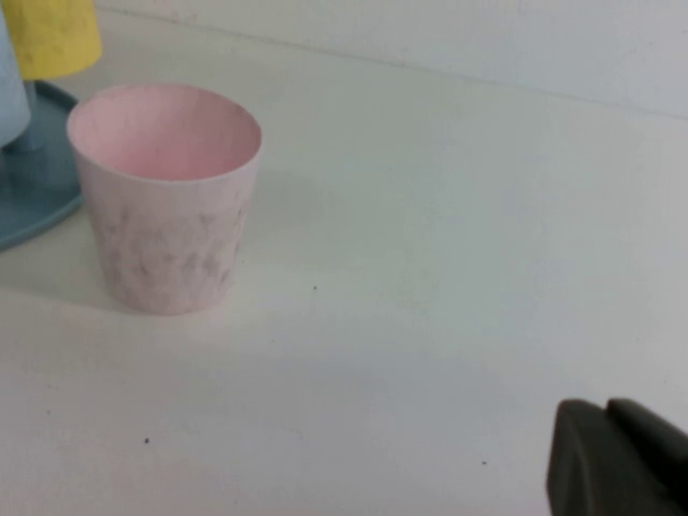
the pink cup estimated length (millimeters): 106
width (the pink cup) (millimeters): 71
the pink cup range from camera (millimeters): 254
